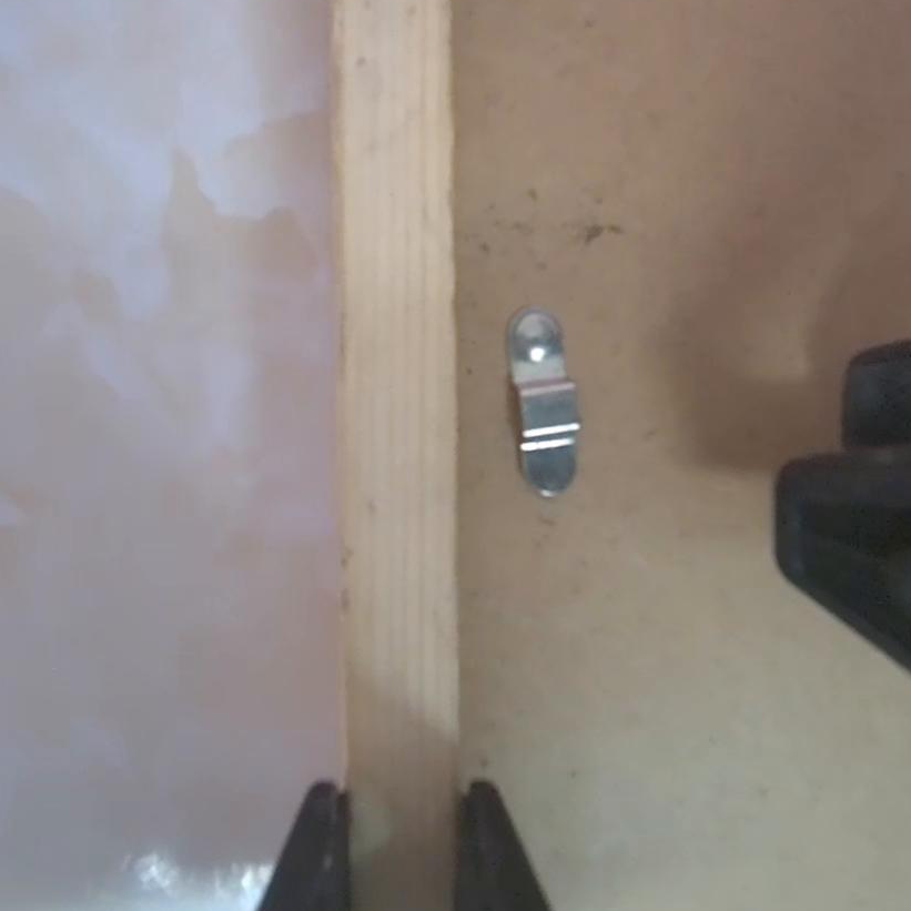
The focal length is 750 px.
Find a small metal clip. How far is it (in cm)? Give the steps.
Pixel: (547, 398)
Edges: (534, 308), (556, 495)
Size in pixels = √((556 − 534)² + (495 − 308)²) = 188 px
Physical size ≈ 2.5 cm
Depth = focal length × physical size ÷ size in pixels = 750 × 2.5 ÷ 188 = 10.0 cm
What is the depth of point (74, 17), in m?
0.104
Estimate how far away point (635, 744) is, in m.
0.111
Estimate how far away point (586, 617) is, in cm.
11.0
